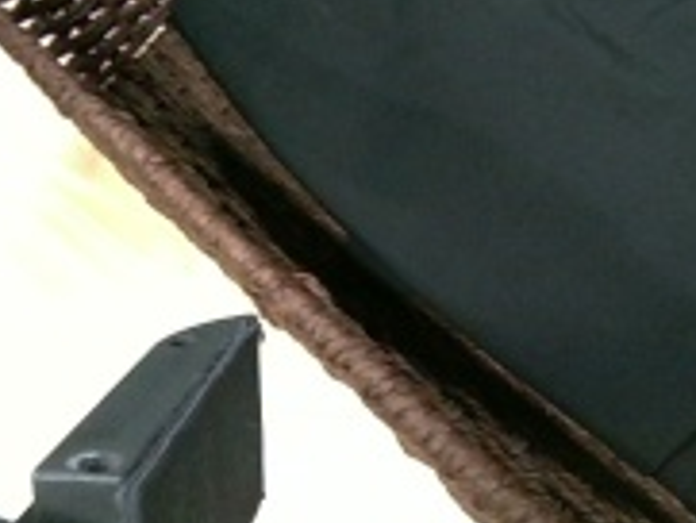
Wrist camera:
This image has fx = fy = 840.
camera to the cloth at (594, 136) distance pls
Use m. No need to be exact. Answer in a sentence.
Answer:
The cloth at (594, 136) sits 0.27 metres from the camera.
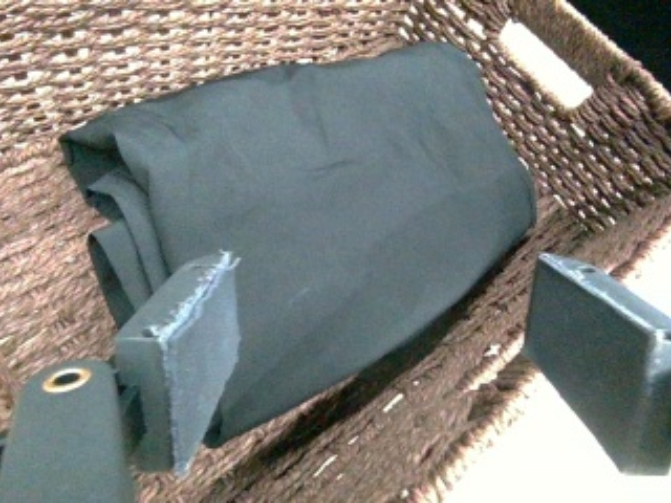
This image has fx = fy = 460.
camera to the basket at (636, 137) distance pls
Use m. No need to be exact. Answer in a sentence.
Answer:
The basket at (636, 137) sits 0.30 metres from the camera.
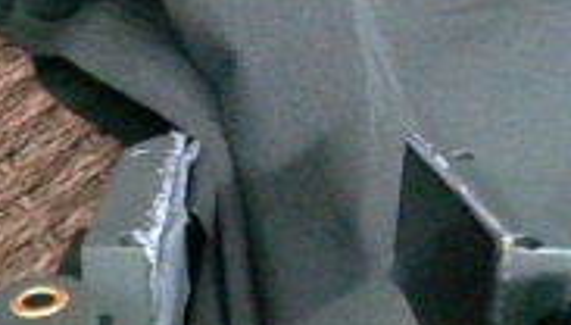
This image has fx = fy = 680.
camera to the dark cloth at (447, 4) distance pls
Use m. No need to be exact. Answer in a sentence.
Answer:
The dark cloth at (447, 4) sits 0.19 metres from the camera.
